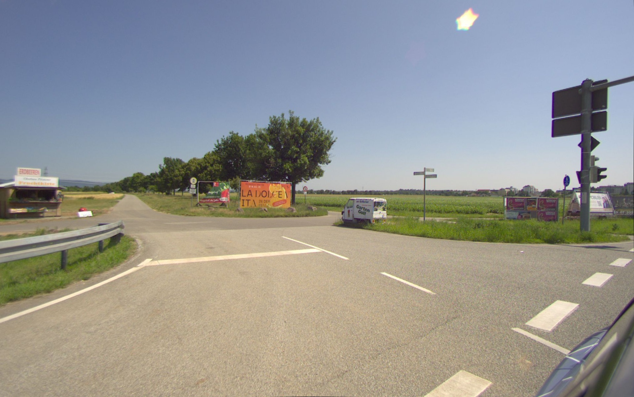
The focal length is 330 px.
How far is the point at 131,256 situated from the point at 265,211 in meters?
21.7

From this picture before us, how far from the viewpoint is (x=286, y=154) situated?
38.1m

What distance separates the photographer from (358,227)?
660 inches

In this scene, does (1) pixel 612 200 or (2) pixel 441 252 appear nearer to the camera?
(2) pixel 441 252

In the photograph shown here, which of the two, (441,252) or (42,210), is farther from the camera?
(42,210)

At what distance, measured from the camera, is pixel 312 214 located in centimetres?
3076

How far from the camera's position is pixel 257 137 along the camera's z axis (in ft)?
133

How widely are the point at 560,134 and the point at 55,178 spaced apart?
32.4 meters

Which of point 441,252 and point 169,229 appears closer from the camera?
point 441,252

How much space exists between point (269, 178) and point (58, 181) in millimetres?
19456

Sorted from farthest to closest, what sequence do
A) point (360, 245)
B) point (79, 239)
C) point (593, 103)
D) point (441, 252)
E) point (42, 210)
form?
point (42, 210) > point (593, 103) > point (360, 245) > point (441, 252) > point (79, 239)

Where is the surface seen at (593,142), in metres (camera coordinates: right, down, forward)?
(11.95, -2.12, 13.95)

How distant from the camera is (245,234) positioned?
12.5 meters

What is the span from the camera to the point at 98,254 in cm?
719

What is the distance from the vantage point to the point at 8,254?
4864mm

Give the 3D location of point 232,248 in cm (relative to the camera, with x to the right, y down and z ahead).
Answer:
(-224, 146, 922)

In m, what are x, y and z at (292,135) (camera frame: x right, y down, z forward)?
(-2.56, -6.98, 40.15)

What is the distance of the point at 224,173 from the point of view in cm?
6207

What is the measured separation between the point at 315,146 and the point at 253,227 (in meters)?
24.4

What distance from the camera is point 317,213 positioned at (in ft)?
102

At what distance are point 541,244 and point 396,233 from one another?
522 centimetres

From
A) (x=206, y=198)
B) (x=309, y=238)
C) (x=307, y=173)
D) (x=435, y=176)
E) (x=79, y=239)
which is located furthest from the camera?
(x=307, y=173)

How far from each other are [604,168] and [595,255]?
7122 millimetres
